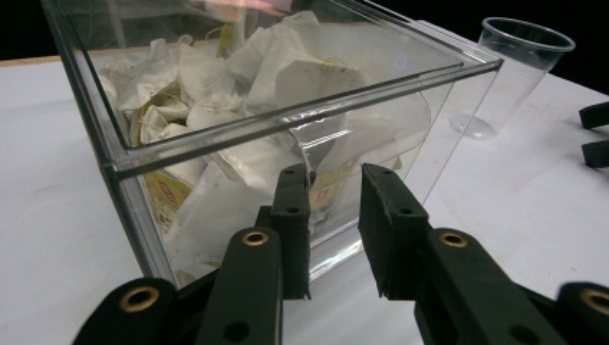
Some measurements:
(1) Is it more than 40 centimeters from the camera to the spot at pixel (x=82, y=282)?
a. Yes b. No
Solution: b.
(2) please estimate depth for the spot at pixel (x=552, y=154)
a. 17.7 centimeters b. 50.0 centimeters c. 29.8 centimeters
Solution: c.
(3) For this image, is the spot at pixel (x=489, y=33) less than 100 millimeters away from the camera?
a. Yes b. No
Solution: b.
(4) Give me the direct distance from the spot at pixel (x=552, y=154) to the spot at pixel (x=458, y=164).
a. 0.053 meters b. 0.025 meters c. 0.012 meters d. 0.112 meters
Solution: d.
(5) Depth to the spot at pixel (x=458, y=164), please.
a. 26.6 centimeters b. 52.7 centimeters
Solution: a.
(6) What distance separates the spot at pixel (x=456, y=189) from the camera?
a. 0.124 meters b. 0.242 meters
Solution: b.
